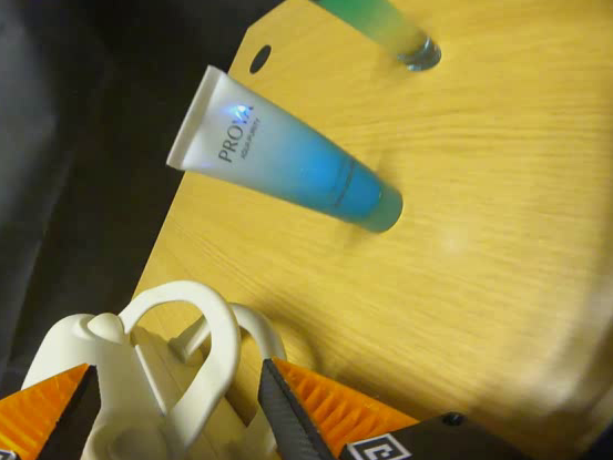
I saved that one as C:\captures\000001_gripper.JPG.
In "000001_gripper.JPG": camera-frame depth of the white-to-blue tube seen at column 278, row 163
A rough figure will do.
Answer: 15 cm
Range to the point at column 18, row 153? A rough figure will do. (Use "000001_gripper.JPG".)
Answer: 38 cm
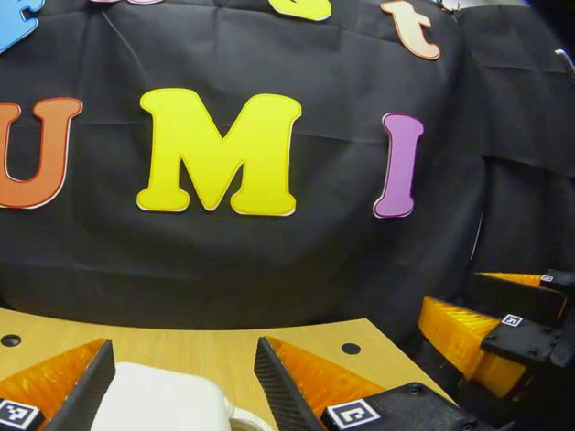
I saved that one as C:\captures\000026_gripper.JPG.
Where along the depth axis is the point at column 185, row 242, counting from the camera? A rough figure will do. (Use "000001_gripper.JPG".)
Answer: 46 cm
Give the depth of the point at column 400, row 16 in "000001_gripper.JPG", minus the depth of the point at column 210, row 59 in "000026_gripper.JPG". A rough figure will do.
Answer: -34 cm
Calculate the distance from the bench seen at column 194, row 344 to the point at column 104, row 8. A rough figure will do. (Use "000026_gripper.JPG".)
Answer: 98 cm
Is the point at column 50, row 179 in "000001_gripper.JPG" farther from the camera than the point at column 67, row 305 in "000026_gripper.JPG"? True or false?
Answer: false
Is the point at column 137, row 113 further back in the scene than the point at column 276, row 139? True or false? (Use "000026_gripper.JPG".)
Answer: false
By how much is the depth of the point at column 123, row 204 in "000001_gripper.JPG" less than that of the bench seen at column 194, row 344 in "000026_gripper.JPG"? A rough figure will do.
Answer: 12 cm
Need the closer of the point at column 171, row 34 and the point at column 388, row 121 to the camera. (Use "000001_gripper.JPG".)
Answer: the point at column 388, row 121
